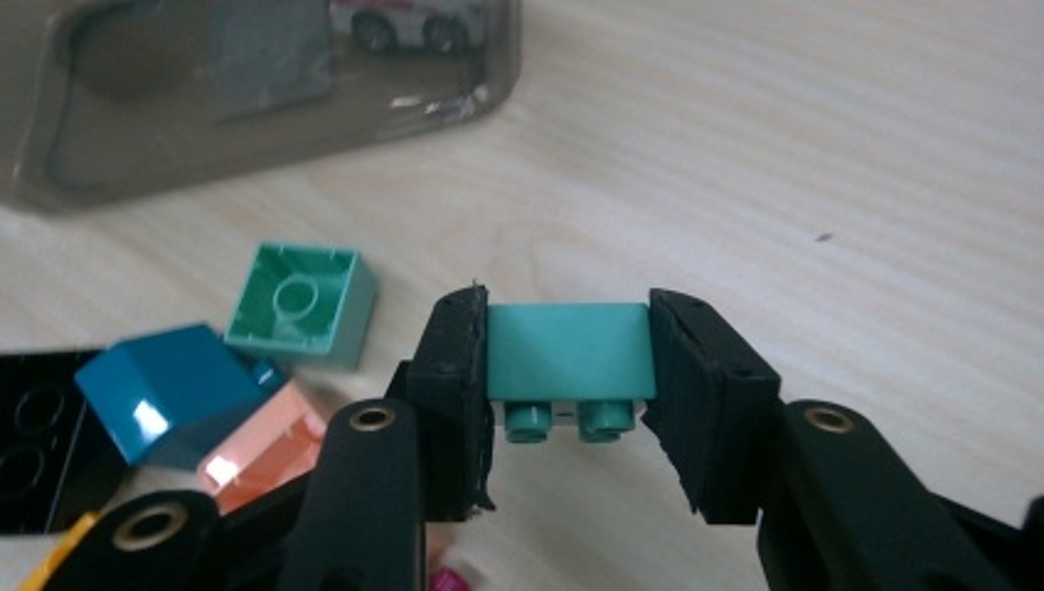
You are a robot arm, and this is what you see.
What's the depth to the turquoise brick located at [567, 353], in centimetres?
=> 9.4 cm.
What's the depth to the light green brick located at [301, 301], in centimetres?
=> 15.7 cm.
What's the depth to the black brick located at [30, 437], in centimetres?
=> 14.2 cm.
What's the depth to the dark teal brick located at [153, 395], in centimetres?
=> 13.3 cm.
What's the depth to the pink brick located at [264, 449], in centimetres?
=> 13.6 cm.
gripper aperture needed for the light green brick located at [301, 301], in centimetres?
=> 3.6 cm.
